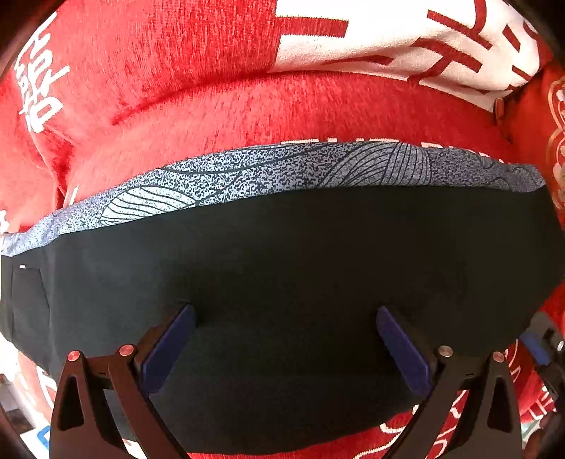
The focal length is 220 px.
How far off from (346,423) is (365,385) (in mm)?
28

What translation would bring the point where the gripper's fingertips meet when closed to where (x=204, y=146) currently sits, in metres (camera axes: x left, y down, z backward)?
(0.054, -0.098, -0.001)

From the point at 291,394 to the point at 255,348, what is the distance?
0.035 metres

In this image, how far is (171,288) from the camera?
0.114m

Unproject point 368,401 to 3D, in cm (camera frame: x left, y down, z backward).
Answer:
(-4.9, 9.4, -9.5)

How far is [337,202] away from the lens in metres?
0.126

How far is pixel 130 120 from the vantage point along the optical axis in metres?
0.144

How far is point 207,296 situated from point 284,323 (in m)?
0.045

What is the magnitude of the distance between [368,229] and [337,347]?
7.0cm

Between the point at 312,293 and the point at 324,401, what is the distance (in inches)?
2.64

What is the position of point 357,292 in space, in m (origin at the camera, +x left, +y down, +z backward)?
(-0.041, 0.029, -0.114)

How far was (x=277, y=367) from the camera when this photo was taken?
105 millimetres

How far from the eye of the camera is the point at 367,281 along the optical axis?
116mm

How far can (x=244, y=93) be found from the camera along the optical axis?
140 millimetres

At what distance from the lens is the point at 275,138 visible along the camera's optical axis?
128 millimetres

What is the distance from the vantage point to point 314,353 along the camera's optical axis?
0.106m

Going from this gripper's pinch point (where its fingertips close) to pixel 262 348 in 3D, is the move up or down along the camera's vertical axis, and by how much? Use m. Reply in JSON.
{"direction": "down", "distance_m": 0.023}

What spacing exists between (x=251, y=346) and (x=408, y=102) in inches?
8.69

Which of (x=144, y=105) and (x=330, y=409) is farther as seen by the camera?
(x=144, y=105)

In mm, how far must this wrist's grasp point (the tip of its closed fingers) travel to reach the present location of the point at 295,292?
20

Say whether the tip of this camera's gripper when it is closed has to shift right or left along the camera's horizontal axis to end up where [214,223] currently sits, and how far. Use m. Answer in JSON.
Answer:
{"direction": "left", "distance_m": 0.041}

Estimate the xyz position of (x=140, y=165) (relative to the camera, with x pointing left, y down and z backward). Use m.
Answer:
(0.108, -0.057, -0.132)

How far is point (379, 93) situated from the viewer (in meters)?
0.140

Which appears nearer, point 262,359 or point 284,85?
point 262,359

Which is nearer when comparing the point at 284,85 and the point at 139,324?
the point at 139,324
